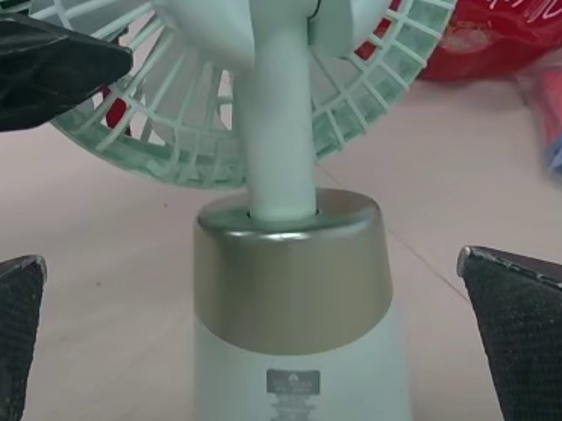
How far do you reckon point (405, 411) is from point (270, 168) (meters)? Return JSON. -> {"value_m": 0.10}
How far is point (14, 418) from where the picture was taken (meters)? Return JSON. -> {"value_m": 0.08}
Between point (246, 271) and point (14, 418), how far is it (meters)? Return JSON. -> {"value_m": 0.09}
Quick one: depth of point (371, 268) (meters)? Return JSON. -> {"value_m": 0.18}
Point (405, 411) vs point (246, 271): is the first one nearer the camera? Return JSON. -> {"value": false}
